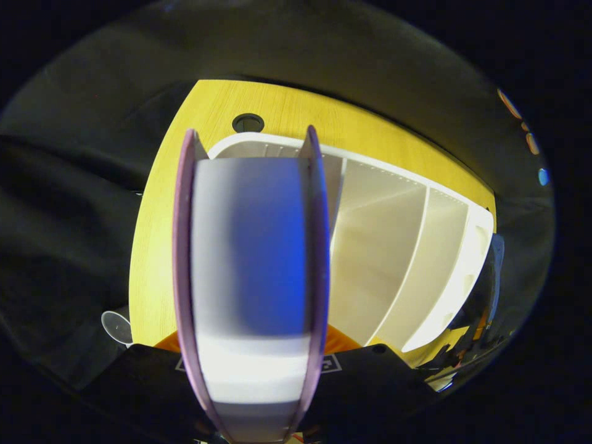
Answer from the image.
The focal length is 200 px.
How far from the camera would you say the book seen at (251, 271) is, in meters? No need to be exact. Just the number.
0.07
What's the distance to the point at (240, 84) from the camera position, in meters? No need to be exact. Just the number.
0.30
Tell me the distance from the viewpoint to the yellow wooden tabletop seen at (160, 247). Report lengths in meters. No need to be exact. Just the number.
0.23
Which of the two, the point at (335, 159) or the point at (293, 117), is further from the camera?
point at (293, 117)
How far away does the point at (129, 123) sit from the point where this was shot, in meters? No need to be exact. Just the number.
0.24
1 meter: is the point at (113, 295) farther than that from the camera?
no
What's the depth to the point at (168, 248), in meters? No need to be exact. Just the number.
0.24
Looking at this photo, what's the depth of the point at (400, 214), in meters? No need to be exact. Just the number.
0.17
